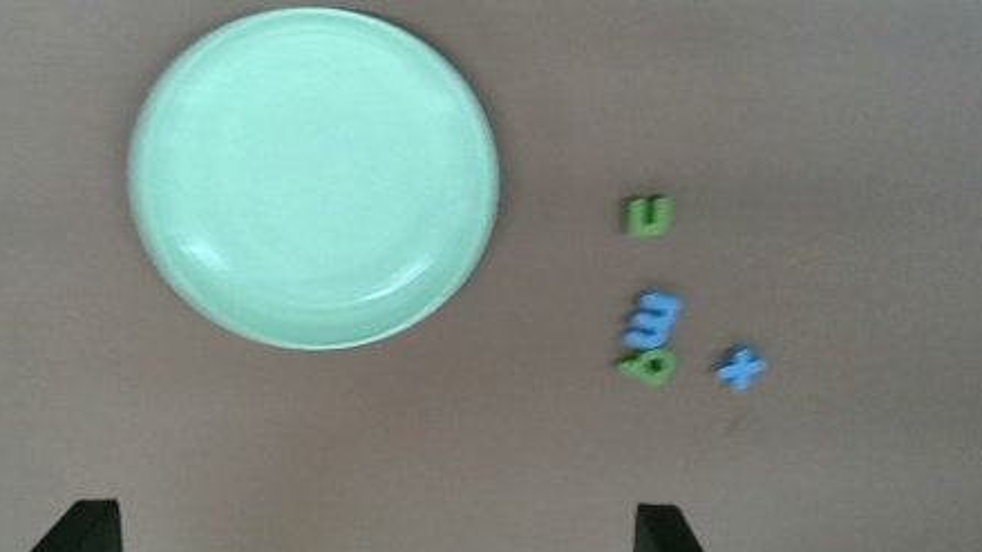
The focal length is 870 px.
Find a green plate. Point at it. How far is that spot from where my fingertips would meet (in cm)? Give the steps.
Where the fingertips would meet: at (377, 551), depth ~ 16.4 cm
Green plate: at (314, 179), depth ~ 50.9 cm
Forward = object depth - fingertip depth = 50.9 - 16.4 = 34.5 cm
Right of the fingertips ~ -5.9 cm
Down from the fingertips ~ -8.8 cm
Distance = sqrt(forward**2 + right**2 + down**2) = sqrt(34.5**2 + (-5.9)**2 + (-8.8)**2) = 36.1 cm
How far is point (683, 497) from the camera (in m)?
0.607
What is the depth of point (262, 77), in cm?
48.7
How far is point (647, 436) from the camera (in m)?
0.589
